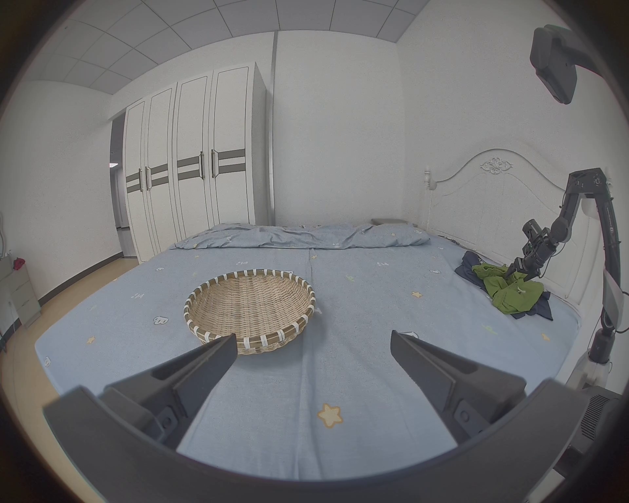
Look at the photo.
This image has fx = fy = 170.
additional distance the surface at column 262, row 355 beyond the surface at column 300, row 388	0.06 m.
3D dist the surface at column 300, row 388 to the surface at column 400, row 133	2.37 m.
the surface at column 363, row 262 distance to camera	0.71 m.
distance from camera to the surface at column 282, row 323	0.37 m.
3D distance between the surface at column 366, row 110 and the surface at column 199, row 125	1.72 m.
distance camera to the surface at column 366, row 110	1.54 m.
